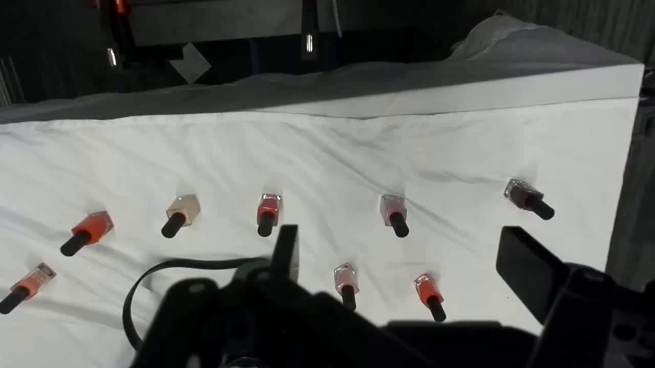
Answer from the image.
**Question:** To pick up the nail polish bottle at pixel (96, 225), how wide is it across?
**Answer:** 1.2 inches.

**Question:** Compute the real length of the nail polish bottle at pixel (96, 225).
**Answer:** 2.9 inches.

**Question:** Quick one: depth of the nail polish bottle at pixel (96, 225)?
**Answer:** 19.5 inches.

